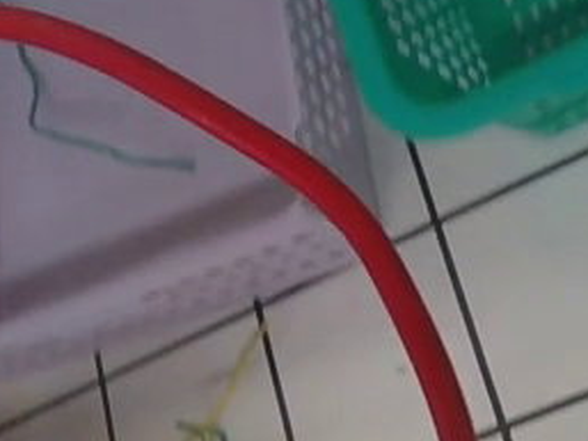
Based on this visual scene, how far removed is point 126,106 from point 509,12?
0.223 m

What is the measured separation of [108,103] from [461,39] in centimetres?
22.2

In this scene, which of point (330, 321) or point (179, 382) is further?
point (179, 382)

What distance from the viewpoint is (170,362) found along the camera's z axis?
0.468 meters

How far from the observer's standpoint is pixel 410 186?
16.74 inches

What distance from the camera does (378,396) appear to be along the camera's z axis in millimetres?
401

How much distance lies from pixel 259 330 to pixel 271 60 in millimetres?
142

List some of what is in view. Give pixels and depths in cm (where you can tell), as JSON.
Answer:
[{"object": "lilac basket", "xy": [90, 300], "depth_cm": 39.4}, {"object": "red cable", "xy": [399, 295]}]

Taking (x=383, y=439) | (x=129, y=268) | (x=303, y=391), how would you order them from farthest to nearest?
(x=129, y=268), (x=303, y=391), (x=383, y=439)

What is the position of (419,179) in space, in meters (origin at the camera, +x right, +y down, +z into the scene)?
(0.059, -0.019, 0.424)

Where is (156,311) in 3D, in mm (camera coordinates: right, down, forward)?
(-63, 43, 436)

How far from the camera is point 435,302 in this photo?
40.1cm

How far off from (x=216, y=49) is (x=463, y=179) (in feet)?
0.556

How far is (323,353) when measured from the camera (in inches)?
16.66

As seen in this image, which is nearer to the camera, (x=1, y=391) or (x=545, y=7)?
(x=545, y=7)

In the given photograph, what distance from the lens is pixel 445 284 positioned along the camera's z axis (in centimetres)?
40.1

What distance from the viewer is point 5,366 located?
0.476m

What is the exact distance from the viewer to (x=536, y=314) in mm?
374
